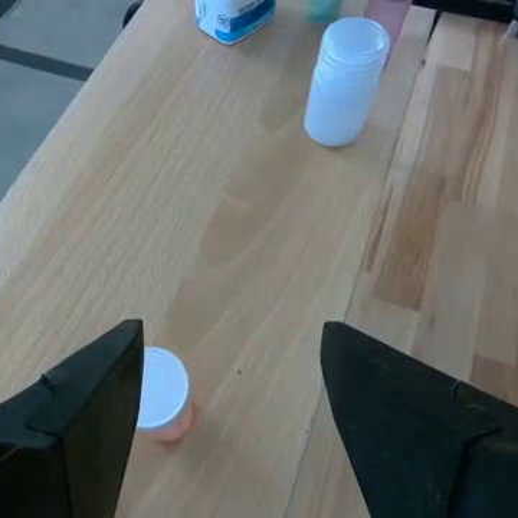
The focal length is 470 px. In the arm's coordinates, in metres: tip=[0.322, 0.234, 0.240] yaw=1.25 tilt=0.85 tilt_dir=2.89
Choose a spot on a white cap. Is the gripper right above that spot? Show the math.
White cap: at (164, 379)
Where the gripper would land: (242, 424)
Error right in the image ≈ -0.025 m
Error up in the image ≈ 0.004 m
Image right, in the arm's axes = (cos(yaw), sin(yaw)) = (cos(1.25), sin(1.25)) = (0.315, 0.949)
Image up, in the arm's axes = (-sin(yaw), cos(yaw)) = (-0.949, 0.315)
Move = error right * image right + error up * image up = -0.025 * (0.315, 0.949) + 0.004 * (-0.949, 0.315) = (-0.012, -0.022) m
Goal = tip + move = (0.322, 0.234) + (-0.012, -0.022) = (0.310, 0.212) m
Distance to move = sqrt((-0.012)^2 + (-0.022)^2) = 0.025 m
Lined up (within 0.02 m)? 0.025 >= 0.02, so no
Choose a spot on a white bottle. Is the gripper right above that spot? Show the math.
White bottle: at (357, 41)
Where the gripper would land: (242, 424)
Error right in the image ≈ 0.064 m
Error up in the image ≈ 0.169 m
Image right, in the arm's axes = (cos(yaw), sin(yaw)) = (cos(1.25), sin(1.25)) = (0.315, 0.949)
Image up, in the arm's axes = (-sin(yaw), cos(yaw)) = (-0.949, 0.315)
Move = error right * image right + error up * image up = 0.064 * (0.315, 0.949) + 0.169 * (-0.949, 0.315) = (-0.140, 0.114) m
Goal = tip + move = (0.322, 0.234) + (-0.140, 0.114) = (0.182, 0.348) m
Distance to move = sqrt((-0.140)^2 + 0.114^2) = 0.181 m
Lined up (within 0.02 m)? 0.181 >= 0.02, so no
